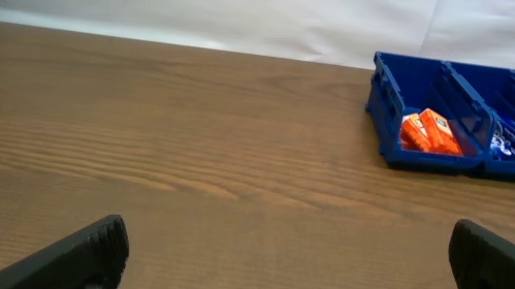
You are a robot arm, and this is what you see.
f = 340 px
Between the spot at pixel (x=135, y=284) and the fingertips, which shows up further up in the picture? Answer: the fingertips
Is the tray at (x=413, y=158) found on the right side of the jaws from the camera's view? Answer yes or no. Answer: yes
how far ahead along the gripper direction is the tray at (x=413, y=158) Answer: around 24.0 centimeters
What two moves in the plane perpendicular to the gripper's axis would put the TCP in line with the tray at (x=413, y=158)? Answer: 12.7 centimeters right; 12.9 centimeters down
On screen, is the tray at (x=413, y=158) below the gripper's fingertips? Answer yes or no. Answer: no
